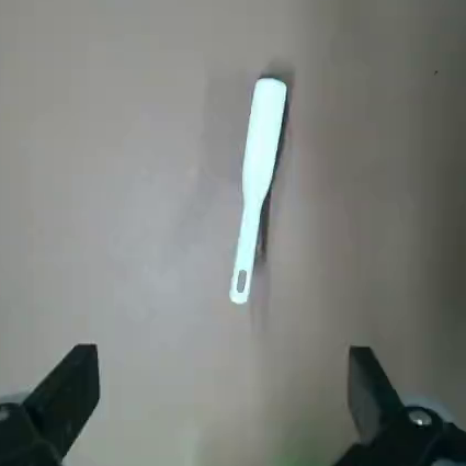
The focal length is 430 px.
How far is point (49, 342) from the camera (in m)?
0.627
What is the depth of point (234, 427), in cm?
64.9
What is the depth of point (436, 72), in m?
0.546
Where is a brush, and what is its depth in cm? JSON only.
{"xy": [257, 184], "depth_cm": 53.8}
